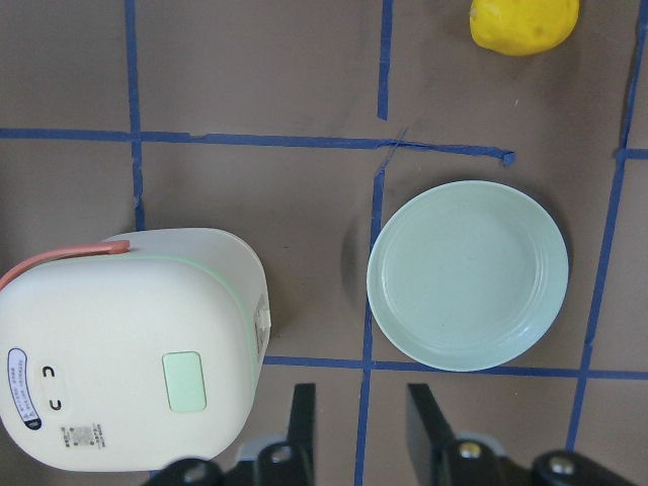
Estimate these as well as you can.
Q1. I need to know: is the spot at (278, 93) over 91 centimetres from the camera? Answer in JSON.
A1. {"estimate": false}

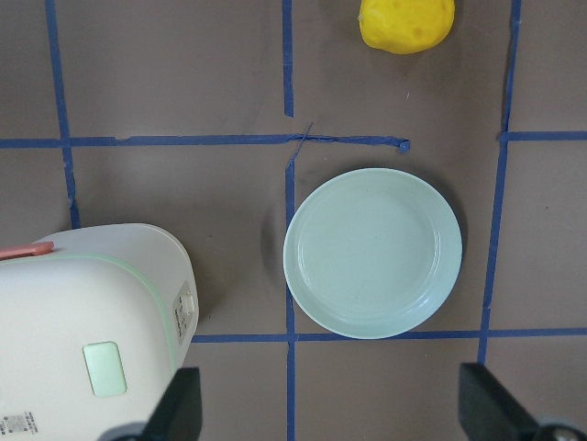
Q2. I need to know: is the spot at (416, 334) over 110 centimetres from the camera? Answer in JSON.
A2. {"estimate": false}

